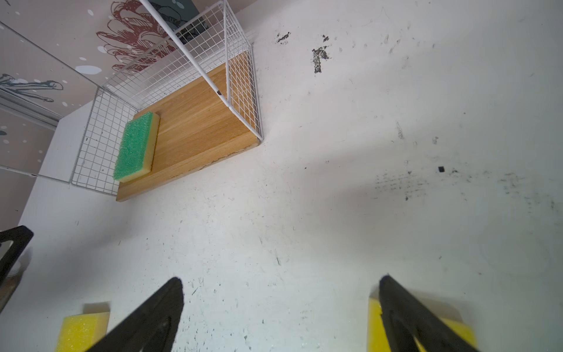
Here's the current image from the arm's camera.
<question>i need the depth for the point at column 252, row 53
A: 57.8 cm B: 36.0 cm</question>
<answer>B</answer>
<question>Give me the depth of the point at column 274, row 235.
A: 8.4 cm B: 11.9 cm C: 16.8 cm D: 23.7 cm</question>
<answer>D</answer>
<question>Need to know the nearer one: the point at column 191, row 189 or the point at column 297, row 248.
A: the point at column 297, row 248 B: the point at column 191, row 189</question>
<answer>A</answer>
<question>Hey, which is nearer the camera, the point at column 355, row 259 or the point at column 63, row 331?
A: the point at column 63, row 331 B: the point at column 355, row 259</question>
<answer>B</answer>
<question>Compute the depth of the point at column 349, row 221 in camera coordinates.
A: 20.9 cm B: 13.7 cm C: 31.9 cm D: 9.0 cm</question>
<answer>A</answer>
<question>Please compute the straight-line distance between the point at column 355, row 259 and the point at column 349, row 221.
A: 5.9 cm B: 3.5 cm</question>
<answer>B</answer>
